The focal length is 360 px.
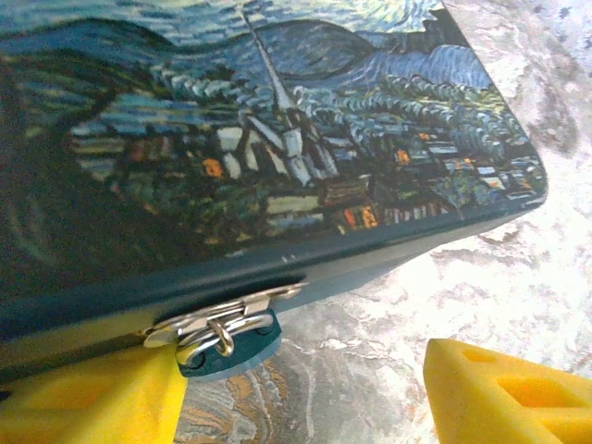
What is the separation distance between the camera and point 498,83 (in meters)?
0.30

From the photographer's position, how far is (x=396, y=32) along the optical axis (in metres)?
0.08

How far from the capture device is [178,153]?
55 mm

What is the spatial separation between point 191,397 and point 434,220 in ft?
0.27

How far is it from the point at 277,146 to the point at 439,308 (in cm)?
12.7

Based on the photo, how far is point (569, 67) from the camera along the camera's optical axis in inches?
16.30

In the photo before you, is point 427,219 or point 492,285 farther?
point 492,285

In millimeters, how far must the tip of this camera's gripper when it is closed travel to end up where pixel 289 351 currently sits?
27

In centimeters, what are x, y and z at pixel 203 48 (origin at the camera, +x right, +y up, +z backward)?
(-1.7, 3.1, -6.4)

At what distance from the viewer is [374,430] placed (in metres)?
0.12

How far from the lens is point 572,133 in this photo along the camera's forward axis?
0.33 m

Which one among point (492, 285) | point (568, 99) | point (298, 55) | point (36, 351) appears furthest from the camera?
point (568, 99)

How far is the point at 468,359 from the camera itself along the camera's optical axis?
0.08 metres

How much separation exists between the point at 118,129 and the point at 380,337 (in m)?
0.12

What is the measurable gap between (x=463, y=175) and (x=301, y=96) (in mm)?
36

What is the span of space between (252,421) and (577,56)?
0.61m

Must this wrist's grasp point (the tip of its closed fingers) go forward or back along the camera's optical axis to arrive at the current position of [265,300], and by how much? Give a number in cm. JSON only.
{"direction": "back", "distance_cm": 2.3}

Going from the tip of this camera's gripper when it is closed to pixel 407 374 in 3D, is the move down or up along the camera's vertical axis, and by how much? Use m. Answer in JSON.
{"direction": "down", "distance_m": 0.022}

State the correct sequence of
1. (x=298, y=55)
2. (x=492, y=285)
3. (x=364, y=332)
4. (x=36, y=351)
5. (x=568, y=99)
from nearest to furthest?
(x=36, y=351), (x=298, y=55), (x=364, y=332), (x=492, y=285), (x=568, y=99)

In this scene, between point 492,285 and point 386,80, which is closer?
point 386,80

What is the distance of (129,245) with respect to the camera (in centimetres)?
4.8

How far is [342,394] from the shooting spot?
12.1cm

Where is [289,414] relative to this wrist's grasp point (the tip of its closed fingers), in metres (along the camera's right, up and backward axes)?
(-0.005, -0.024, -0.017)

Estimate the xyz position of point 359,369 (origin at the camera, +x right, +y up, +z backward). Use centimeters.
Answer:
(2.1, -5.2, -12.7)

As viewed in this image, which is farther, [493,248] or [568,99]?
[568,99]

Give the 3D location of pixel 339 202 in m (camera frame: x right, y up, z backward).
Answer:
(0.007, 0.003, -0.061)

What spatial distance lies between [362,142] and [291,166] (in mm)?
15
